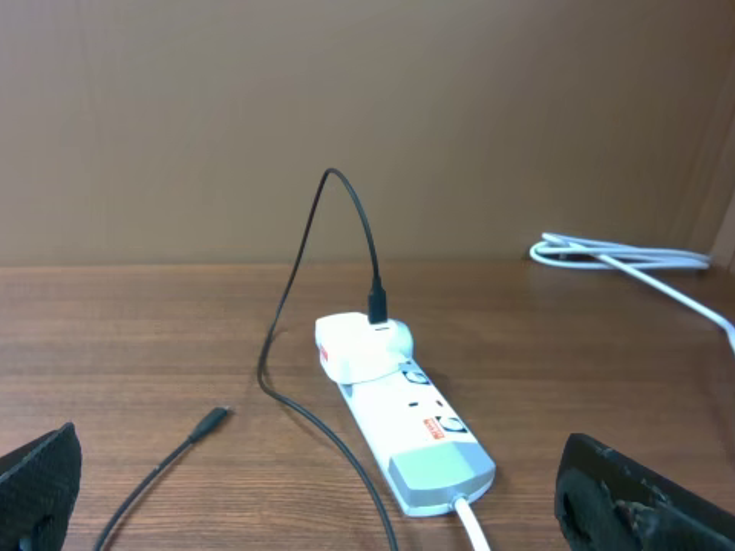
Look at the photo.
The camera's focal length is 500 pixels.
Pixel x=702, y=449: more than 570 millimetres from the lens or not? nope
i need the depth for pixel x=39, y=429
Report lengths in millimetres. 340 millimetres
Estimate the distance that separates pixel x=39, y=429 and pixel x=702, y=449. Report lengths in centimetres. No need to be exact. 47 centimetres
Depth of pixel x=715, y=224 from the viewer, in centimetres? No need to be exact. 69 centimetres
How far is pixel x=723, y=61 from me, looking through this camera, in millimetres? 599 millimetres
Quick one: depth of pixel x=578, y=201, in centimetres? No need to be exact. 65 centimetres
